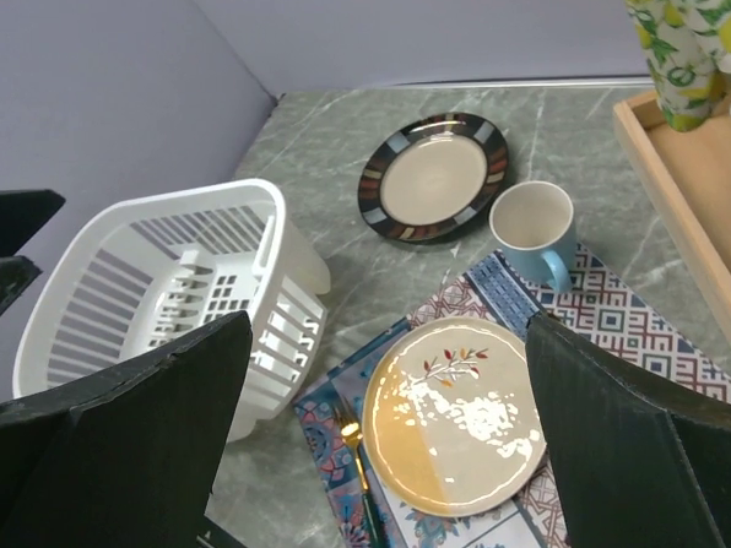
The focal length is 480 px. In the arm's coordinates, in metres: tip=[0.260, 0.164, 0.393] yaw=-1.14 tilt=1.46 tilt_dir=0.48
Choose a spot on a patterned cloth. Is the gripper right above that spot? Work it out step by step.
Patterned cloth: at (524, 531)
Going straight down, the gripper lands at: (567, 490)
Offset right in the image ≈ -0.045 m
Offset up in the image ≈ -0.032 m
Image right, in the arm's axes = (cos(yaw), sin(yaw)) = (cos(-1.14), sin(-1.14)) = (0.418, -0.909)
Image up, in the arm's axes = (-sin(yaw), cos(yaw)) = (0.909, 0.418)
Move = offset right * image right + offset up * image up = -0.045 * (0.418, -0.909) + (-0.032) * (0.909, 0.418) = (-0.048, 0.028) m
Target = tip + move = (0.260, 0.164) + (-0.048, 0.028) = (0.212, 0.192) m
Length of the move = sqrt((-0.048)^2 + 0.028^2) = 0.056 m
Lined up (within 0.02 m)? 0.056 >= 0.02, so no
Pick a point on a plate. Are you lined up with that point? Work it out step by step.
Plate: at (454, 440)
Going straight down, the gripper lands at: (567, 490)
Offset right in the image ≈ -0.105 m
Offset up in the image ≈ 0.052 m
Image right, in the arm's axes = (cos(yaw), sin(yaw)) = (cos(-1.14), sin(-1.14)) = (0.418, -0.909)
Image up, in the arm's axes = (-sin(yaw), cos(yaw)) = (0.909, 0.418)
Move = offset right * image right + offset up * image up = -0.105 * (0.418, -0.909) + 0.052 * (0.909, 0.418) = (0.003, 0.117) m
Target = tip + move = (0.260, 0.164) + (0.003, 0.117) = (0.263, 0.281) m
Length of the move = sqrt(0.003^2 + 0.117^2) = 0.117 m
Lined up (within 0.02 m)? 0.117 >= 0.02, so no
